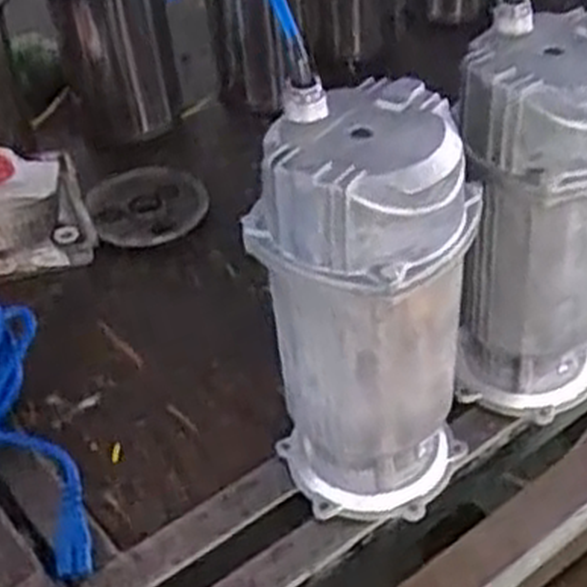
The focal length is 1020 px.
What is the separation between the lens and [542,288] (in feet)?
2.379

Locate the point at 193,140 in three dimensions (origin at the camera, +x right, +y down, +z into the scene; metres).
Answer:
(-0.119, -0.184, 1.238)

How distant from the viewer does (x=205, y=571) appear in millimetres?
733

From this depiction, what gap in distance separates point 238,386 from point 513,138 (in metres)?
0.353

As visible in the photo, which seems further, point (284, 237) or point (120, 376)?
point (120, 376)

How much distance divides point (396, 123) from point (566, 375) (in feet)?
0.984

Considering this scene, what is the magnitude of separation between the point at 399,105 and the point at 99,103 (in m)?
0.640

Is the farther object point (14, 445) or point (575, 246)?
point (14, 445)

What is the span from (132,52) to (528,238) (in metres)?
0.561

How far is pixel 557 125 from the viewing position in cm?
63.2

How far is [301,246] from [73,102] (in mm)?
660

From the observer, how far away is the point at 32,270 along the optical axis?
3.242ft

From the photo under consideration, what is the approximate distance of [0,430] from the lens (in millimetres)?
827

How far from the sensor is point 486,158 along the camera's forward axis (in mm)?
679

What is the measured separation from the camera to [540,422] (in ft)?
2.661

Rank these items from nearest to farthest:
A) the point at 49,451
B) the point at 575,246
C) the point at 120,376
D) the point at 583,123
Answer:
1. the point at 583,123
2. the point at 575,246
3. the point at 49,451
4. the point at 120,376

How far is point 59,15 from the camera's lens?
1.143 m

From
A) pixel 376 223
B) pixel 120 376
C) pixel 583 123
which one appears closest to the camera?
pixel 376 223

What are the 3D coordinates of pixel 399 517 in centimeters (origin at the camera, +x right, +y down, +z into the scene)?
(7.8, 16.5, 74.9)

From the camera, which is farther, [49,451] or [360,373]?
[49,451]

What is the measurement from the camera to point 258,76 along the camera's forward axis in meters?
1.177

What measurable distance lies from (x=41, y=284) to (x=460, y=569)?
1.636 ft

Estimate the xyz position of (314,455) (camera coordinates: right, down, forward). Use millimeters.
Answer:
(17, 126, 796)
